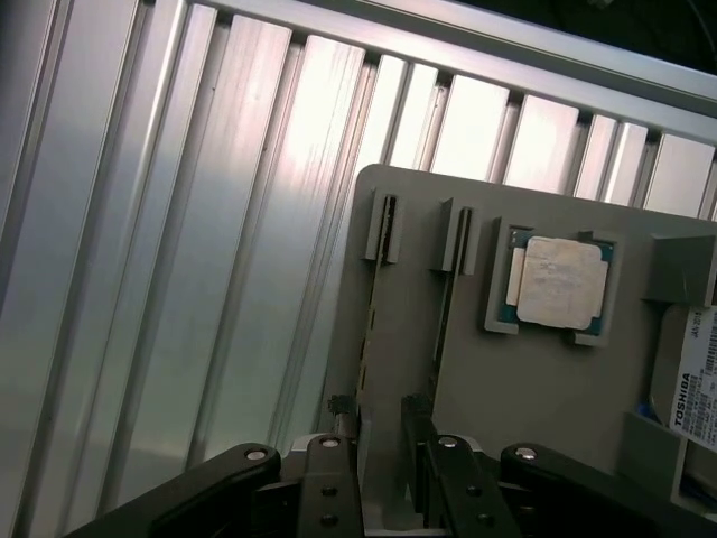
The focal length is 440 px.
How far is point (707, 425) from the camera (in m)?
0.190
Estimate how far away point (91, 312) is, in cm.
23.0
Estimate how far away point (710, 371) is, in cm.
19.3
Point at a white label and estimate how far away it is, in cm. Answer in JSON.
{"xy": [692, 417], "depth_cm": 19.9}
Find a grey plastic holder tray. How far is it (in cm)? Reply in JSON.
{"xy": [417, 330], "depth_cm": 22.8}
